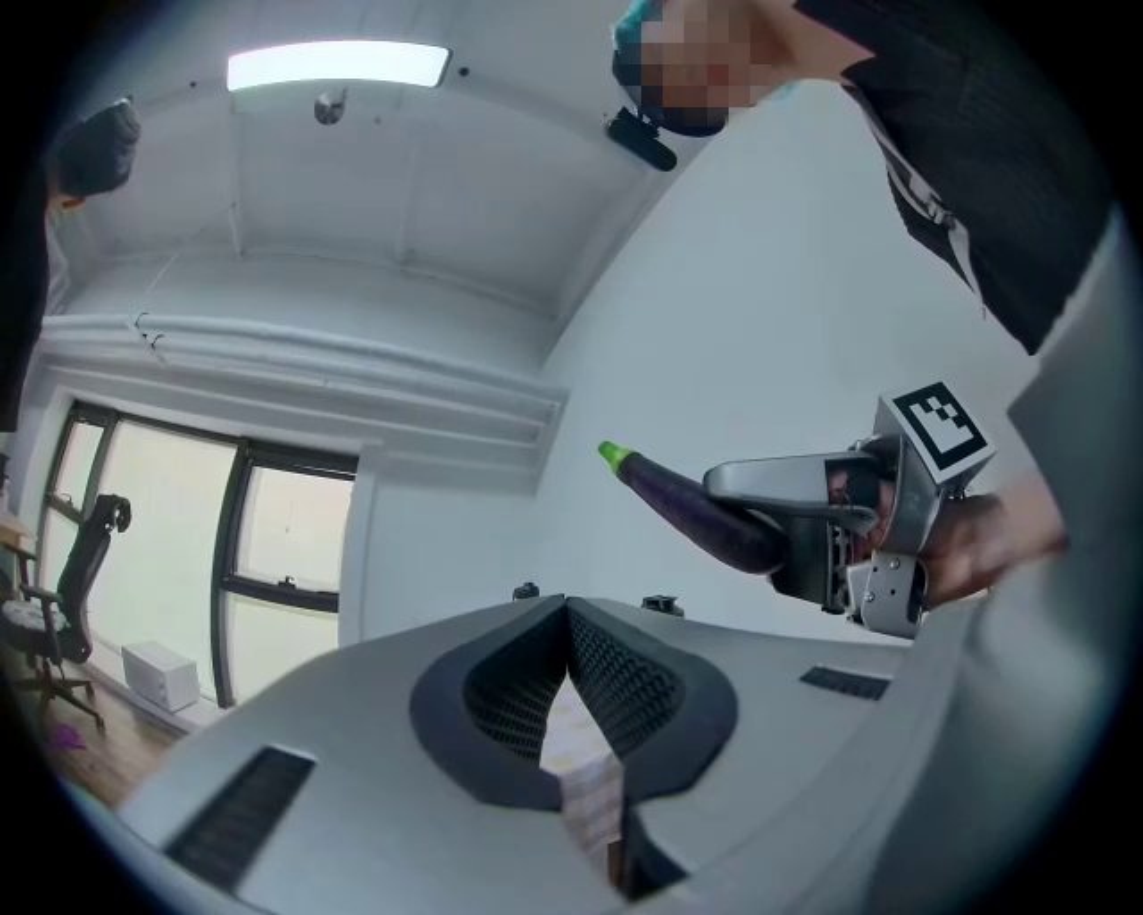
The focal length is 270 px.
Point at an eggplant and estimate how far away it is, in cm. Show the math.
Location: (686, 508)
Edge pixels: (679, 529), (701, 484)
Apparent size = sqrt((701 - 679)^2 + (529 - 484)^2) = 50 px
Real size ≈ 3.3 cm
Distance from the camera = focal length * real size / apparent size = 270 * 3.3 / 50 = 17.8 cm
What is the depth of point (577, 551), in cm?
112.9
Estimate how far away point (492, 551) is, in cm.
144.3
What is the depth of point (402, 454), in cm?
137.5
